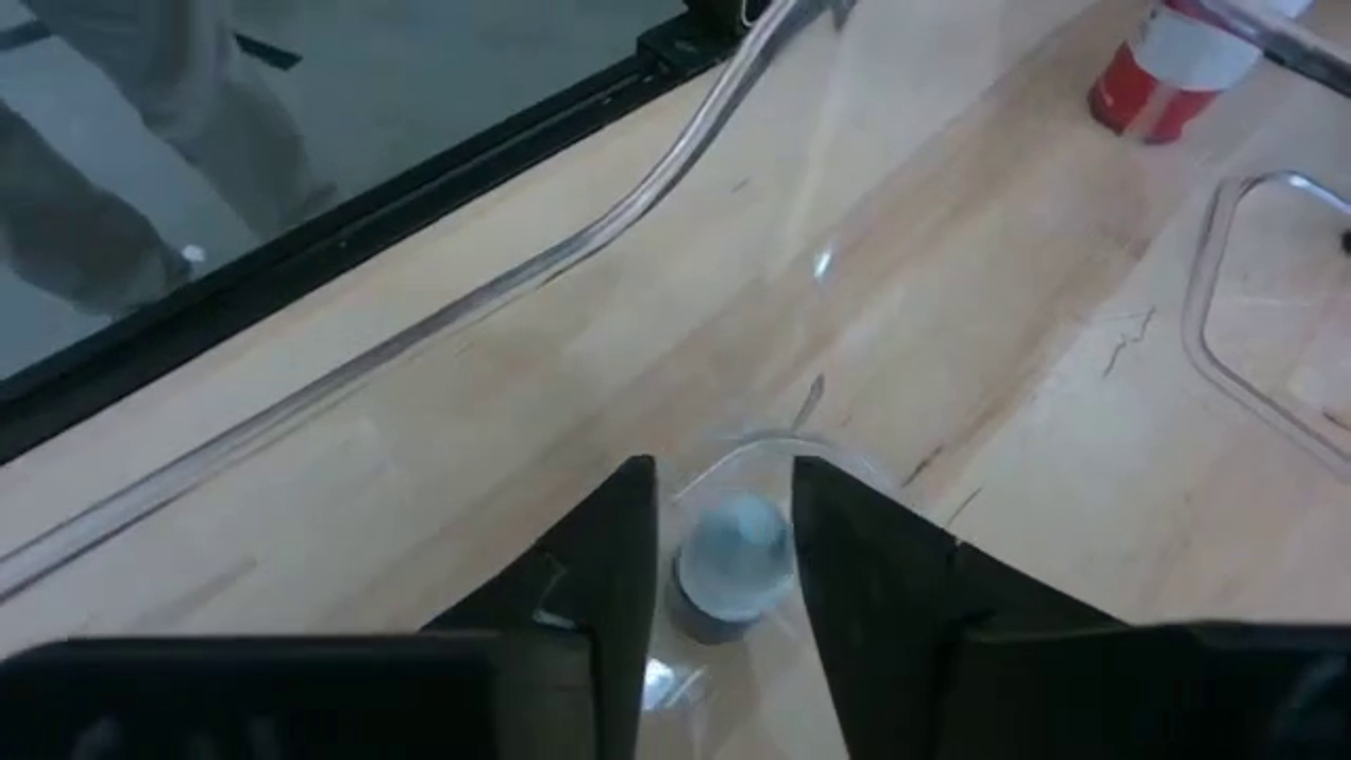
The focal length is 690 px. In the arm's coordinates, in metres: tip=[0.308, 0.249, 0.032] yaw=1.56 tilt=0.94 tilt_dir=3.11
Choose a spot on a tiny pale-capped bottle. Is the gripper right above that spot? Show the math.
Tiny pale-capped bottle: pixel (735, 560)
Going straight down, the gripper lands at: (726, 537)
Error right in the picture ≈ 0.002 m
Error up in the picture ≈ -0.004 m
Picture right, in the arm's axes = (cos(yaw), sin(yaw)) = (cos(1.56), sin(1.56)) = (0.011, 1.000)
Picture up, in the arm's axes = (-sin(yaw), cos(yaw)) = (-1.000, 0.011)
Move = error right × picture right + error up × picture up = 0.002 × (0.011, 1.000) + (-0.004) × (-1.000, 0.011) = (0.004, 0.002) m
Goal = tip + move = (0.308, 0.249) + (0.004, 0.002) = (0.312, 0.251) m
Distance to move = √(0.004² + 0.002²) = 0.004 m
Lined up (within 0.02 m)? 0.004 < 0.02, so yes
